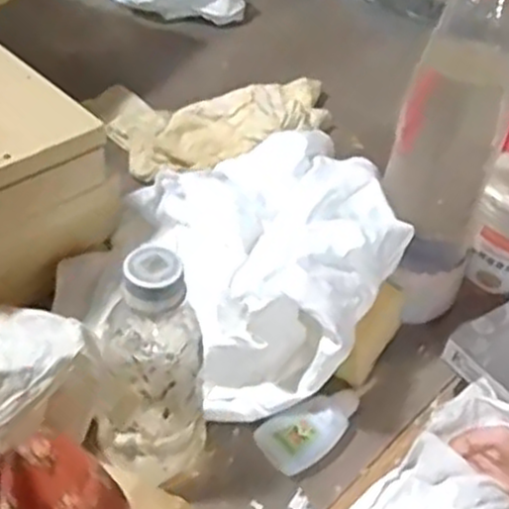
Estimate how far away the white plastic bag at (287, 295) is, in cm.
54.7
